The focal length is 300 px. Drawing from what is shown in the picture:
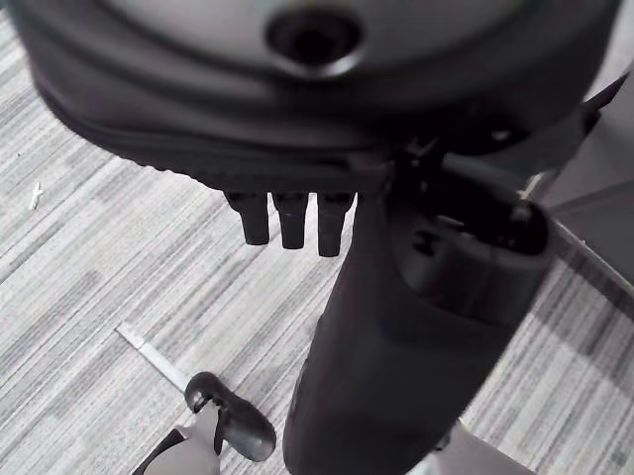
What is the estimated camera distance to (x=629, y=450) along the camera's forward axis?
672 mm

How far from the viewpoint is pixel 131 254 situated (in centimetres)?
61.4

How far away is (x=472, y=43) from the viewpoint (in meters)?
0.040

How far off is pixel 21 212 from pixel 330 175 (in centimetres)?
81.7

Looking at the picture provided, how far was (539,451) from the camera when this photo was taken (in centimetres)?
64.0

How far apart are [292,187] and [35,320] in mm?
762

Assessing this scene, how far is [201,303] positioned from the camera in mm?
613

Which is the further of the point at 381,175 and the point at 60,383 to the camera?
the point at 60,383

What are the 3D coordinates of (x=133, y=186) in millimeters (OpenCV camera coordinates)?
(-397, -136, 635)

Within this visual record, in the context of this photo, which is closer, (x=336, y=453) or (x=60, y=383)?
(x=336, y=453)

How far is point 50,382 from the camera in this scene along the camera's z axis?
0.566m

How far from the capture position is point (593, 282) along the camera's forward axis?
2.363ft

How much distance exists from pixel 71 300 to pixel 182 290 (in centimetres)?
21.2

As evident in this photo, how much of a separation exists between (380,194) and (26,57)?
986mm

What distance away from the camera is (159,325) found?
598mm

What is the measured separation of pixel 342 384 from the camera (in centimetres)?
8.8

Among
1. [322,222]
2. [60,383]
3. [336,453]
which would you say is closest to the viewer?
[336,453]

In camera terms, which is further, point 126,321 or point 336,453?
point 126,321

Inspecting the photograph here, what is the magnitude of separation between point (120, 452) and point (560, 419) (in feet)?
2.996

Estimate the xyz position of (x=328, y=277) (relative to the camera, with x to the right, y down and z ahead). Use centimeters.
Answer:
(1.9, 6.0, 65.0)

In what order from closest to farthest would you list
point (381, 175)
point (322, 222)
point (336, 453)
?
point (381, 175)
point (336, 453)
point (322, 222)

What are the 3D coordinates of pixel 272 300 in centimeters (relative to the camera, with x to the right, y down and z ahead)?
(-9.9, 10.7, 63.0)

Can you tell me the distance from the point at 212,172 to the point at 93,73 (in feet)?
0.085
